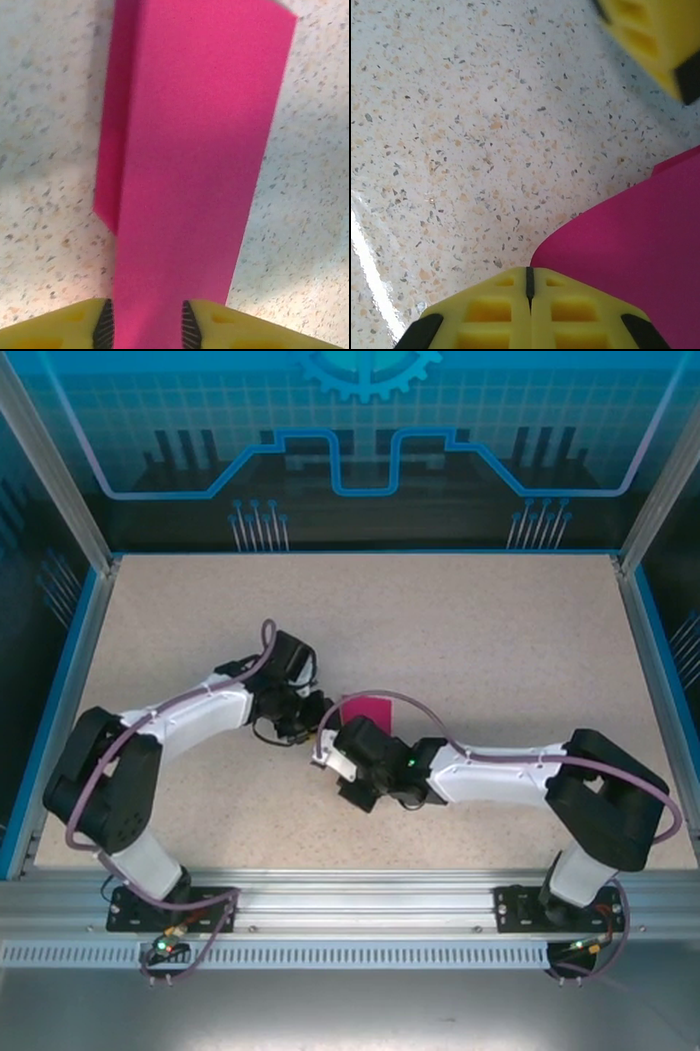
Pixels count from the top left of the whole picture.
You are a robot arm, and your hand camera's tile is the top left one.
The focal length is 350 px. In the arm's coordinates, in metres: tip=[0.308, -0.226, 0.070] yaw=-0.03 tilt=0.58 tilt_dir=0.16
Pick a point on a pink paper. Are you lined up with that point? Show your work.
Pink paper: at (197, 152)
Going straight down, the gripper lands at: (67, 226)
Gap right in the picture: about 0.057 m
Gap up in the picture: about 0.025 m
Picture right, in the arm's axes = (cos(yaw), sin(yaw)) = (cos(-0.03), sin(-0.03)) = (1.000, -0.030)
Picture up, in the arm's axes = (-sin(yaw), cos(yaw)) = (0.030, 1.000)
Move = gap right * picture right + gap up * picture up = 0.057 * (1.000, -0.030) + 0.025 * (0.030, 1.000) = (0.058, 0.023) m
New position = tip + move = (0.308, -0.226) + (0.058, 0.023) = (0.366, -0.203) m
Distance to move = sqrt(0.058^2 + 0.023^2) = 0.062 m
Lined up (within 0.02 m)? 0.062 >= 0.02, so no
